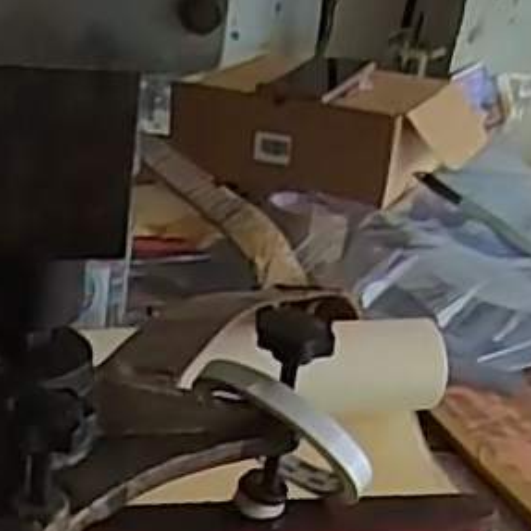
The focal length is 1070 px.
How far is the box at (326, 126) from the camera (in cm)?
120.2
